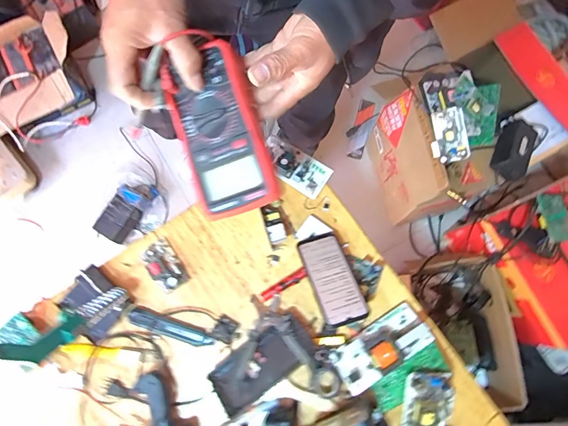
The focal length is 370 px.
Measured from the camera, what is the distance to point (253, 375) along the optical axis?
0.630m

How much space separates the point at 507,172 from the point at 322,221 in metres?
0.557

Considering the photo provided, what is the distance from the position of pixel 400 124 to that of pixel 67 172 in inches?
44.62

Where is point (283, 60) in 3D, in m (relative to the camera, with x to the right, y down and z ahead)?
(-0.001, -0.146, 0.352)

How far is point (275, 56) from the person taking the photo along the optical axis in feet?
1.143

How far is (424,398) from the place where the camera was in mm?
596

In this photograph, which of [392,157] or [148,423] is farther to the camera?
[392,157]

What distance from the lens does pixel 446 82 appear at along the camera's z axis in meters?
0.916

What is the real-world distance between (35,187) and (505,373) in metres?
1.578

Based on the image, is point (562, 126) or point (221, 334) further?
point (562, 126)

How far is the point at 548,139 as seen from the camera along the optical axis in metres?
1.018

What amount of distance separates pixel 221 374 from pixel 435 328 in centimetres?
38.6

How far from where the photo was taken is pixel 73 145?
4.302 feet

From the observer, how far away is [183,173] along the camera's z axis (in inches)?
47.70

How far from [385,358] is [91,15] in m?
1.510

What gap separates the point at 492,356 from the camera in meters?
1.064

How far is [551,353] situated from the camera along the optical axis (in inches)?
45.10

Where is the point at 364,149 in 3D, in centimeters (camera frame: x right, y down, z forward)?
(28.8, -22.6, 131.4)

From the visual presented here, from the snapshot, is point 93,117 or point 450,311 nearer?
point 450,311

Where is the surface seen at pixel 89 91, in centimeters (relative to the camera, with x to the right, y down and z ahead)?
(-71.1, -44.5, 134.5)

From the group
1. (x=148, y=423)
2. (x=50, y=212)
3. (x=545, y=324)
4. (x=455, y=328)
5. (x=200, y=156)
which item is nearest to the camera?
(x=200, y=156)

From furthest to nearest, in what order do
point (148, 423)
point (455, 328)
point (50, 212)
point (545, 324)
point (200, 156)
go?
point (50, 212) > point (455, 328) > point (545, 324) > point (148, 423) > point (200, 156)

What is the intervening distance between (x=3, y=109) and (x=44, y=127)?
151mm
